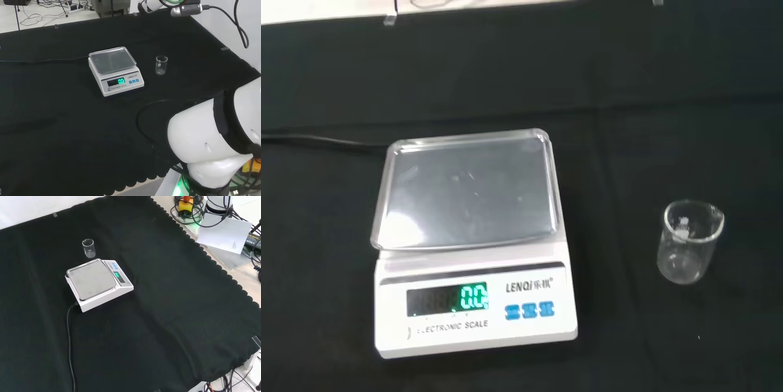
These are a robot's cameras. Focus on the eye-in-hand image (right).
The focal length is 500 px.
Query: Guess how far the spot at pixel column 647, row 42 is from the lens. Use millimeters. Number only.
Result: 823
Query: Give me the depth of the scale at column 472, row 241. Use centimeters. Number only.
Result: 48.2
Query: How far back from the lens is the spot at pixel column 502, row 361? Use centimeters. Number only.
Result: 46.5
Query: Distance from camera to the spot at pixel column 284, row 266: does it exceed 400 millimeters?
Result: Yes
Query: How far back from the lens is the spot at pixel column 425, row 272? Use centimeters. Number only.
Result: 47.8
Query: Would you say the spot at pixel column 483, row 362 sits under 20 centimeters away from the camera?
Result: No
